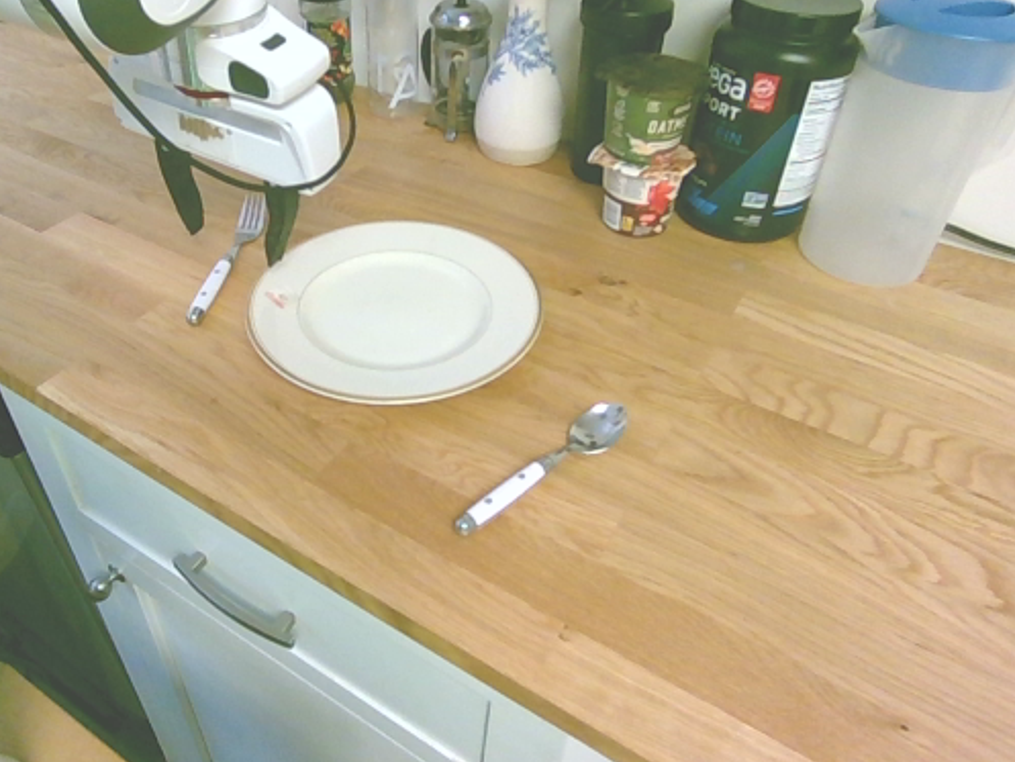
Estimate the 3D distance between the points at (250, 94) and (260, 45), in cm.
3.4
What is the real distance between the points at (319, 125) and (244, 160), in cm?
7.6
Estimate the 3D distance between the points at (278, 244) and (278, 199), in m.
0.052
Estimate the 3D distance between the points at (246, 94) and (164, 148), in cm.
14.3
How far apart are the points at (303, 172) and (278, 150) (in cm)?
2.5
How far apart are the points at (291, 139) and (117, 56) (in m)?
0.160
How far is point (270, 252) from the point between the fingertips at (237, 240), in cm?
4.7
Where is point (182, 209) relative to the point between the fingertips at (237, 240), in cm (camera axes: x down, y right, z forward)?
-2.6, -4.7, -0.8
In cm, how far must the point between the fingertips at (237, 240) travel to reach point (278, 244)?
5.5
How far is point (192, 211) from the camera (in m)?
0.712
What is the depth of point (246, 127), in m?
0.602
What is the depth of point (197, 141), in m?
0.637
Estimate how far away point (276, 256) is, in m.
0.692
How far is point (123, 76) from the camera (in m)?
0.632
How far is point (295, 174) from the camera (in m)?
0.607
